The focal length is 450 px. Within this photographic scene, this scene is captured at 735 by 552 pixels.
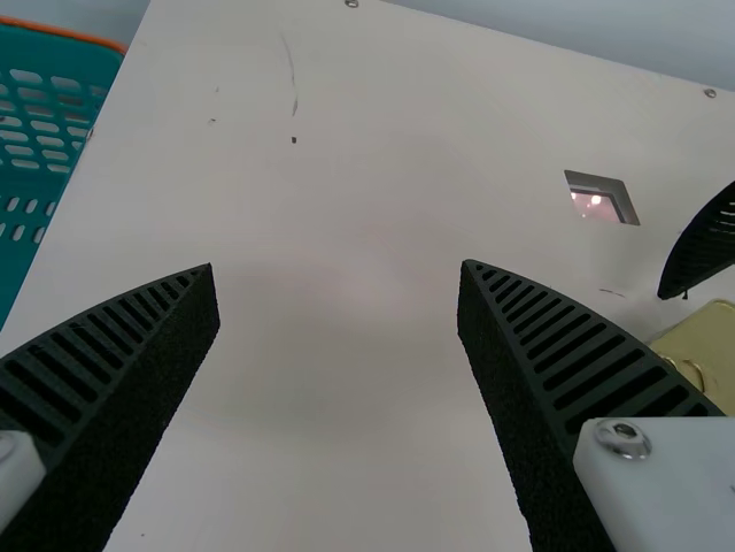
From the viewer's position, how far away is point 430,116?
386 mm

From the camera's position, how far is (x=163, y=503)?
0.20 metres

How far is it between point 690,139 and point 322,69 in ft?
1.32

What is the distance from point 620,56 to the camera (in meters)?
0.56

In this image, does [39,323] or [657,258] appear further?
[657,258]

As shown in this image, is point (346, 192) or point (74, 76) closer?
point (346, 192)

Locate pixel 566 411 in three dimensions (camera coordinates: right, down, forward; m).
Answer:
(0.035, 0.025, 0.078)

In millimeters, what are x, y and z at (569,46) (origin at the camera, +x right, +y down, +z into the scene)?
(246, -271, 542)

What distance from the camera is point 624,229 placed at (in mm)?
379

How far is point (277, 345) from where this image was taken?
0.25 metres

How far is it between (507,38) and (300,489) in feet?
1.59

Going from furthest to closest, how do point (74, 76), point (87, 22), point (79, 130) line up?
1. point (87, 22)
2. point (79, 130)
3. point (74, 76)

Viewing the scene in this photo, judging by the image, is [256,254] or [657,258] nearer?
[256,254]

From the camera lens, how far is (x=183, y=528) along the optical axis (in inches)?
7.79

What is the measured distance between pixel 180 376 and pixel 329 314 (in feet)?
0.52

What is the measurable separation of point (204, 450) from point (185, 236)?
0.12m

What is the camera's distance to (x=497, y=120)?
1.340 feet

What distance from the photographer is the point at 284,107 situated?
0.35 meters

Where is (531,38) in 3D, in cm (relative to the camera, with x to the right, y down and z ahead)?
(19.6, -27.5, 53.2)

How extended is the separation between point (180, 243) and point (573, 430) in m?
0.24

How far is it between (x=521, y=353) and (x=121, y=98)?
327mm

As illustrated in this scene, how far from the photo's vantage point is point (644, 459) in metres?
0.06

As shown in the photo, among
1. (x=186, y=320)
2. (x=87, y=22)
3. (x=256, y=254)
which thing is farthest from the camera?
(x=87, y=22)
